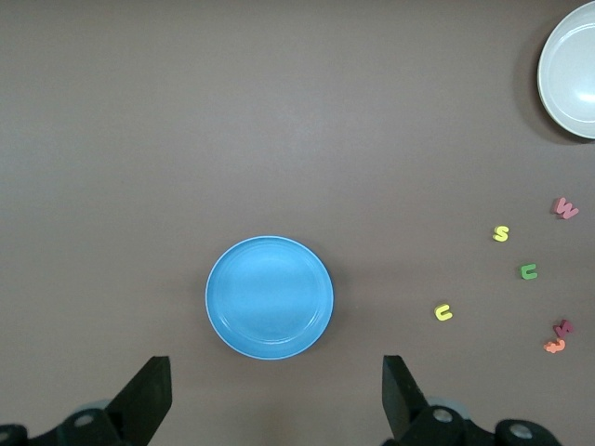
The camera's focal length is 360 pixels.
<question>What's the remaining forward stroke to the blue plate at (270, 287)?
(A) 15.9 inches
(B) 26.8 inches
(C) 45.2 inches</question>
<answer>A</answer>
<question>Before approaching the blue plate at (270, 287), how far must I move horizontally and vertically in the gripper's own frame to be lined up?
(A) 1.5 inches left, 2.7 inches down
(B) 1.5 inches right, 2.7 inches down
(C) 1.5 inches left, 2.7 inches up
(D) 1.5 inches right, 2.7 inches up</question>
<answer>A</answer>
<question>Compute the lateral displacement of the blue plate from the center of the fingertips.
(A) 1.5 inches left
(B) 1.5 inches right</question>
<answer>A</answer>
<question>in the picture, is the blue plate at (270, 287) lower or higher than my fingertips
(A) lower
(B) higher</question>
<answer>B</answer>
